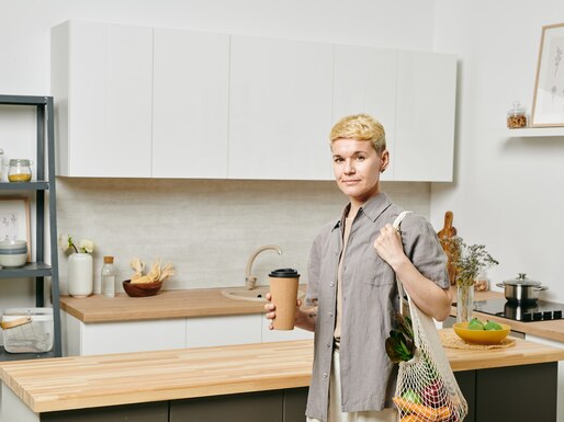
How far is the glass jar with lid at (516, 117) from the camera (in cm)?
468.4
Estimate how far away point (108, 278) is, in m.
4.562
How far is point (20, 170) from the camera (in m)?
4.219
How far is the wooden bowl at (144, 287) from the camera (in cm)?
454.7
